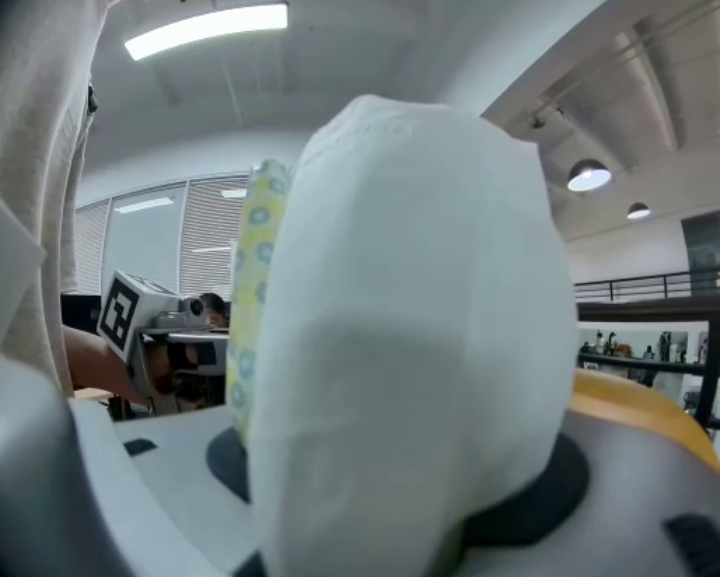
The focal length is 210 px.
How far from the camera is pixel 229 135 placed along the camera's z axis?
165.4cm

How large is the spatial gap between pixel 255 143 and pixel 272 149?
0.591ft

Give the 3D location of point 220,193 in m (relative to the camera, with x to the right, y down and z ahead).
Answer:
(-1.257, -0.826, 1.667)

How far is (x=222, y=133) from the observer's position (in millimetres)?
1639

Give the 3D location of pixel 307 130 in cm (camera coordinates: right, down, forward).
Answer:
(-55.4, -152.5, 179.6)

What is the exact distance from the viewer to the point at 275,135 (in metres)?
1.74

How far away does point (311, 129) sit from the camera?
180.0 cm

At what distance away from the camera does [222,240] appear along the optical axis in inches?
66.66

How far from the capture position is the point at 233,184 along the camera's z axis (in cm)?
168.9

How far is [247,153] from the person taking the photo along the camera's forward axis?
1.70 metres

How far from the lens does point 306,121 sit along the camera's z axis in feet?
5.86

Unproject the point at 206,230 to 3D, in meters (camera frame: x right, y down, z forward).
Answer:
(-1.346, -0.497, 1.654)

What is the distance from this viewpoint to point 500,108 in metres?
0.75
